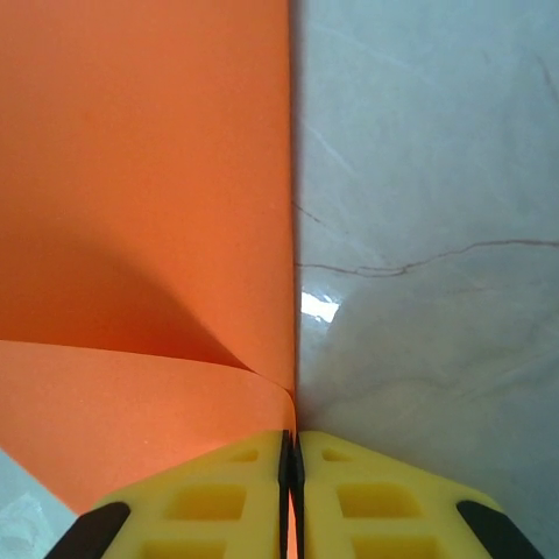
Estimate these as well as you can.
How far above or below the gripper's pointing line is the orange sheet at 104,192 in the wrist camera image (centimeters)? 4.7 cm up.
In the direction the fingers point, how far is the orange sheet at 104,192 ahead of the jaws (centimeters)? 2.7 cm.
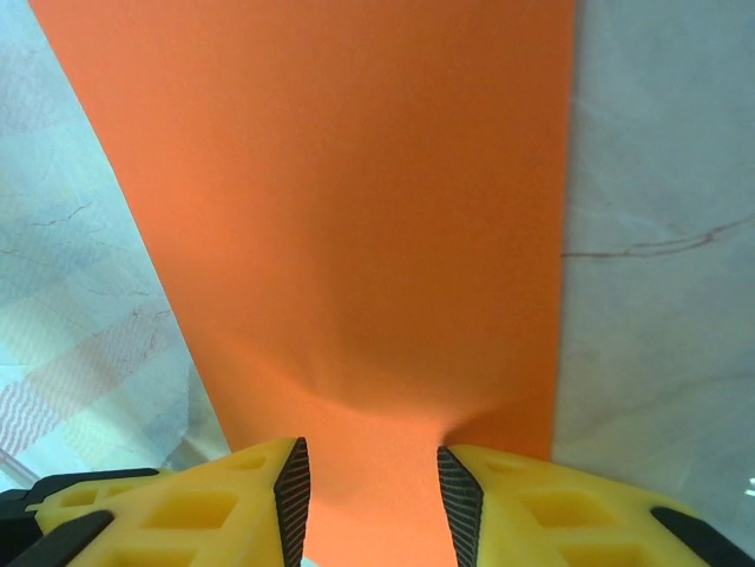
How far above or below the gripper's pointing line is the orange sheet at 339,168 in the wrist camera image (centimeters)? 5.7 cm up.
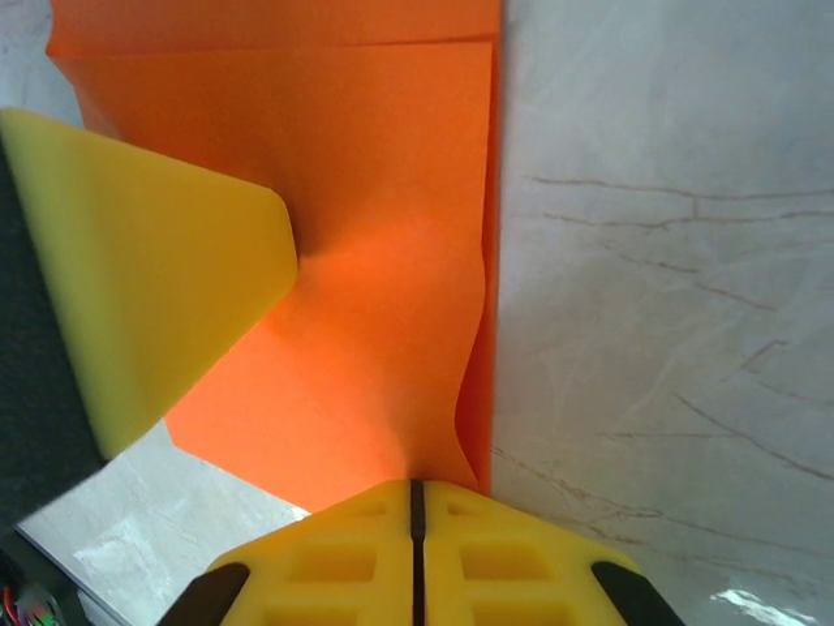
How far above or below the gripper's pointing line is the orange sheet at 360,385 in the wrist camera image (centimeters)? 2.2 cm up.
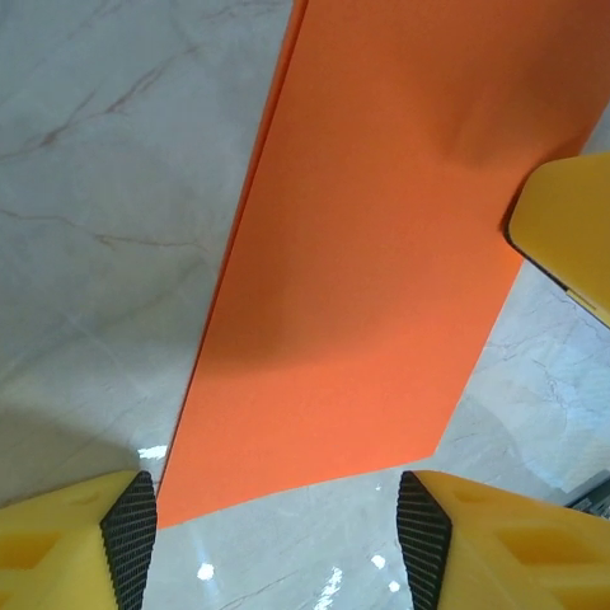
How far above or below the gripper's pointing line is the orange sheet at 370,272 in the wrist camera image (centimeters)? 3.4 cm up.
